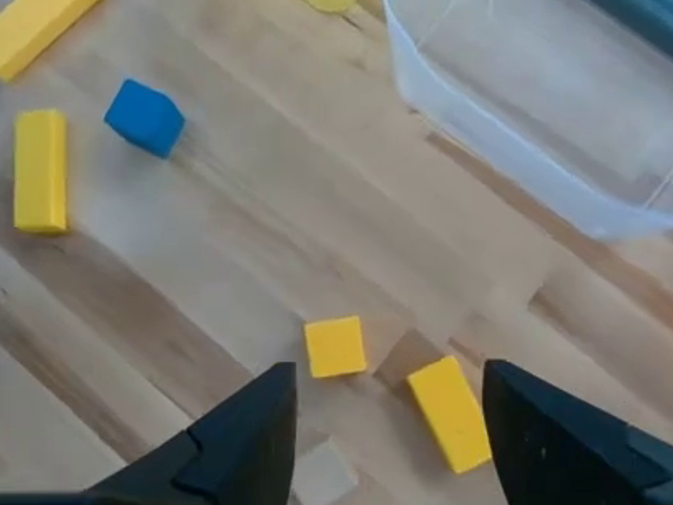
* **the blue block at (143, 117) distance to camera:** 315 mm
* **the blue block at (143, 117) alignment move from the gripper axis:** Left 131 mm, up 41 mm
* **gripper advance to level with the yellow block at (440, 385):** 166 mm
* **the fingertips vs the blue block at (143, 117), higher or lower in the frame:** Lower
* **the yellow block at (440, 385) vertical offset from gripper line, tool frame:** Down 99 mm
